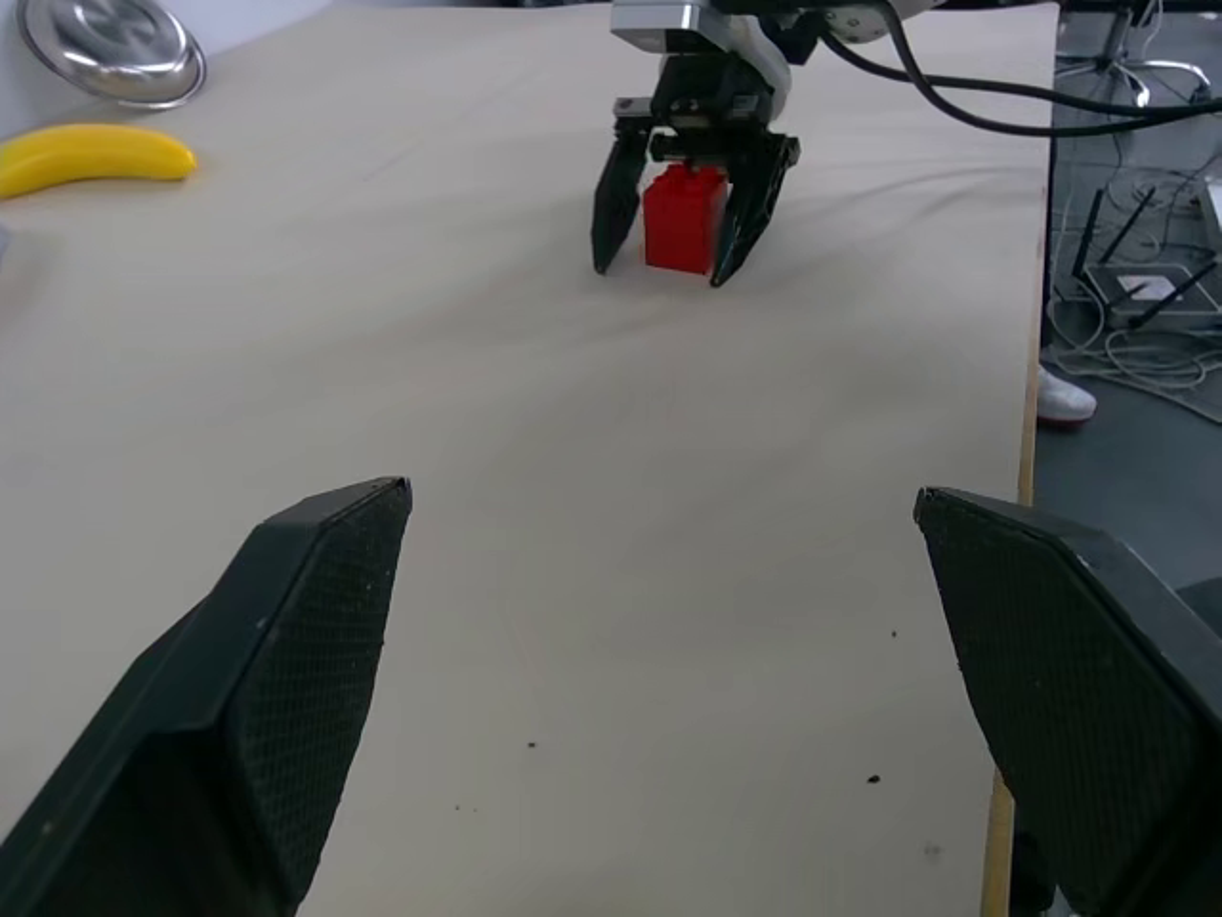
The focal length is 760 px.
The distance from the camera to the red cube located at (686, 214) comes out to 14 inches.
